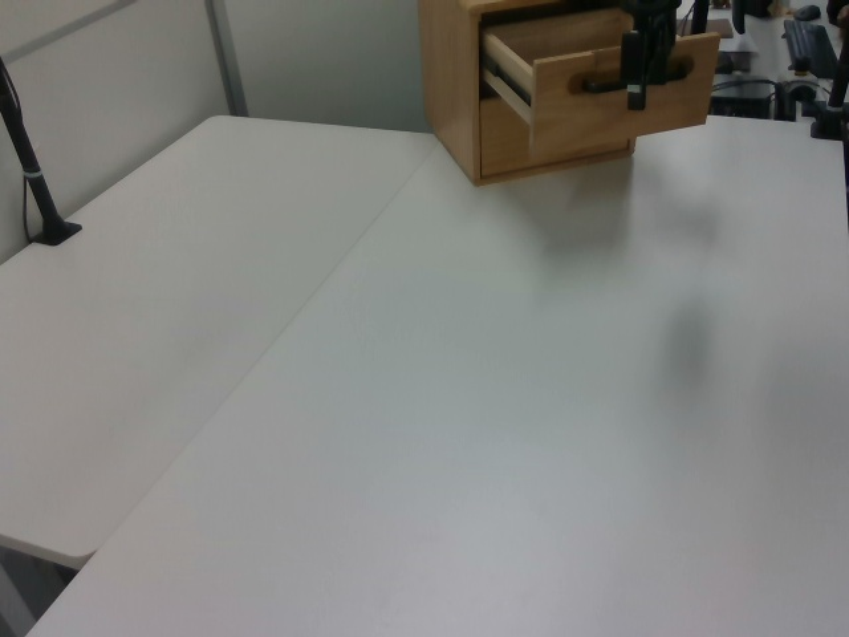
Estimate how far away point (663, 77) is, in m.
1.103
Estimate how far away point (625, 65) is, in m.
1.005
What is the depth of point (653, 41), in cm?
101.4
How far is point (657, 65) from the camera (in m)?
1.099
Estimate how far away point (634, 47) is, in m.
0.986
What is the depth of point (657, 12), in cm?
98.5
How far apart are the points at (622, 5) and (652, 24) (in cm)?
4.4
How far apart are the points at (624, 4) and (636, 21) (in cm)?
2.7
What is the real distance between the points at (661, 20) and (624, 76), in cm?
9.5
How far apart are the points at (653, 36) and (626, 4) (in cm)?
5.2
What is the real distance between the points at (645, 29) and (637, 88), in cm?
7.0
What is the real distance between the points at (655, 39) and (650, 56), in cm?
2.2
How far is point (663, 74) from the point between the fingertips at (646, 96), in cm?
4.7
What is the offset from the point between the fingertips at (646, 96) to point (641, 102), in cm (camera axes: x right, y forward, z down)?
-1.9, -4.3, 2.0
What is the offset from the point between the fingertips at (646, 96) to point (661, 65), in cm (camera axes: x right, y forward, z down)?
2.3, 1.2, -4.5
